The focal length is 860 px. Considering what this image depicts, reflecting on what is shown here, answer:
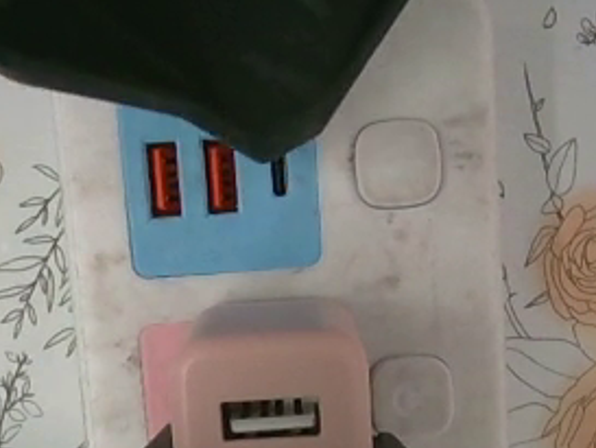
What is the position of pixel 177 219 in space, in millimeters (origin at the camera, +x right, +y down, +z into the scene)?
(-21, -1, 152)

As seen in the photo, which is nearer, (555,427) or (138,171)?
(138,171)

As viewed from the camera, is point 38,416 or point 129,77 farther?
point 38,416

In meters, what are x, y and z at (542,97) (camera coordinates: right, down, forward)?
(0.052, -0.026, 0.186)

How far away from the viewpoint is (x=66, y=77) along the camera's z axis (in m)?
0.09

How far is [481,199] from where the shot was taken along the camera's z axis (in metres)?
0.15

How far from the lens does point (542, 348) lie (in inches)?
7.30

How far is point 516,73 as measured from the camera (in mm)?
186

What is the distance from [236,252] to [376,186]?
0.03 metres

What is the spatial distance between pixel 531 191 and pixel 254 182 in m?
0.07

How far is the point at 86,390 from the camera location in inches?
5.82

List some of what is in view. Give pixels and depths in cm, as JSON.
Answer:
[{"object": "power strip", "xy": [437, 287], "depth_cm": 15.3}, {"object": "blue USB panel", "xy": [212, 184], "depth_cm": 15.2}]

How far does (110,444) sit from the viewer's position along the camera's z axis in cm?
14.4

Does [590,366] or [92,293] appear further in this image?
[590,366]

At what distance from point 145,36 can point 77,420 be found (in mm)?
108

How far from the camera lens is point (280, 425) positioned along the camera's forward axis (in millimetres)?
112

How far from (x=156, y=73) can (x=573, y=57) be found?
0.366ft

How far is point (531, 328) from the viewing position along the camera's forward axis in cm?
18.5
